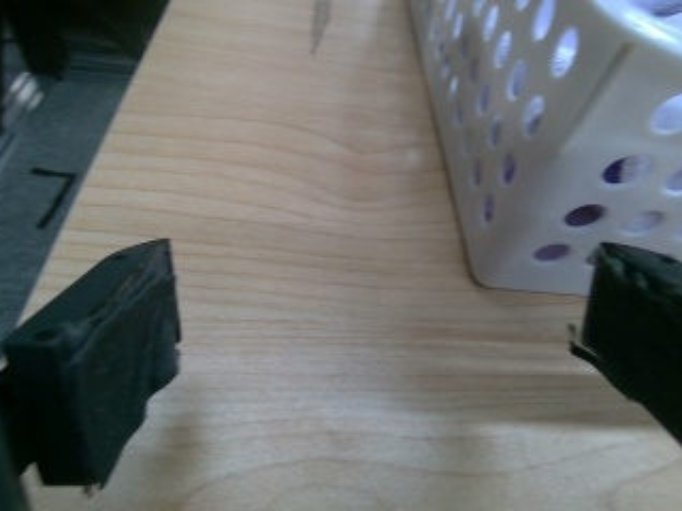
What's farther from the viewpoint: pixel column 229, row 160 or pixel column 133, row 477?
Looks like pixel column 229, row 160.
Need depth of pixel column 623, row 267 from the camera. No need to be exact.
Roughly 8 centimetres.
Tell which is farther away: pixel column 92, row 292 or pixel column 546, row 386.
Pixel column 546, row 386, it's more distant.
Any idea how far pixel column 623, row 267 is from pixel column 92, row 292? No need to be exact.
Best guess: 9 centimetres.
